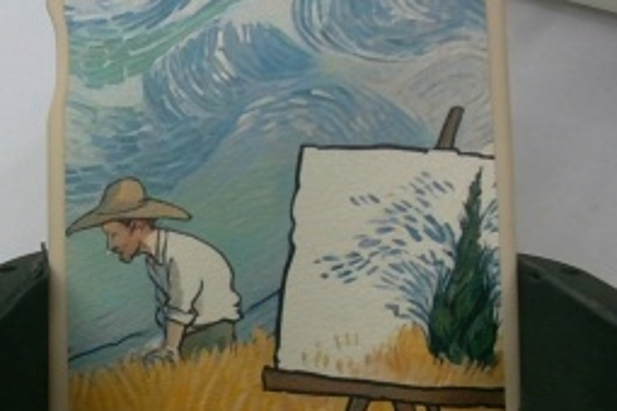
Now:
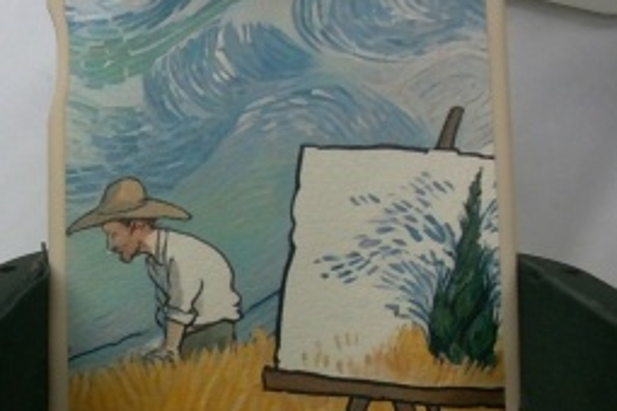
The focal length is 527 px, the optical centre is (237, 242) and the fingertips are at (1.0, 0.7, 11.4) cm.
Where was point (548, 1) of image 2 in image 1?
[587, 5]
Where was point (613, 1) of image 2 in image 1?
out of view
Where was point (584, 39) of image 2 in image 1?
out of view
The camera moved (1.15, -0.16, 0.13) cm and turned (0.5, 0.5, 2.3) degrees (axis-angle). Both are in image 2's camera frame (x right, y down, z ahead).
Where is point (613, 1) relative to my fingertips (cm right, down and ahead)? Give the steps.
Match in image 1: out of view, so can't triangulate
Depth by eye: about 22.8 cm
Right of the camera: about 16.5 cm
Down from the camera: about -10.6 cm
From the fingertips = (right, down, depth) - fingertips = (16.5, -10.6, 22.8) - (1.0, 0.7, 11.4) = (15.5, -11.3, 11.4) cm
Between the fingers? no
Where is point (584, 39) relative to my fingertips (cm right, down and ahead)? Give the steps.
Match in image 1: out of view, so can't triangulate
Depth by eye: about 23.6 cm
Right of the camera: about 15.7 cm
Down from the camera: about -9.2 cm
From the fingertips = (right, down, depth) - fingertips = (15.7, -9.2, 23.6) - (1.0, 0.7, 11.4) = (14.7, -9.9, 12.2) cm
Between the fingers? no
